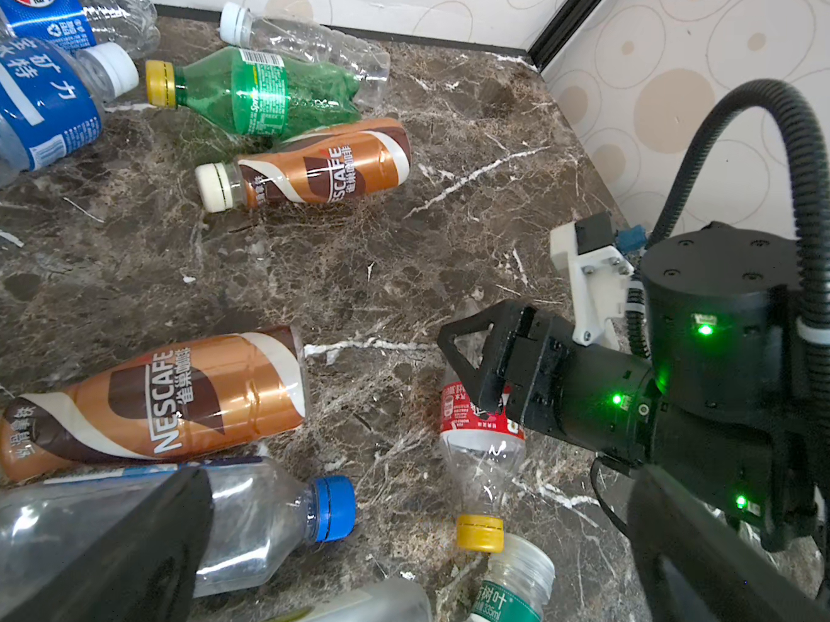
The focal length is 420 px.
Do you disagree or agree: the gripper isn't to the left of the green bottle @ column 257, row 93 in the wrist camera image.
agree

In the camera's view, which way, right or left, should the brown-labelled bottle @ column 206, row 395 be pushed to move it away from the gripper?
left

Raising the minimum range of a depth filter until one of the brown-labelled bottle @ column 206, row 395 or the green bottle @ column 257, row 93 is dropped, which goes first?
the brown-labelled bottle

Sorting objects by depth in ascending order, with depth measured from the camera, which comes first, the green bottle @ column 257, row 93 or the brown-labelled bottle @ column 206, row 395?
the brown-labelled bottle

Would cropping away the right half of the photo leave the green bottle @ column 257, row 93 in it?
yes

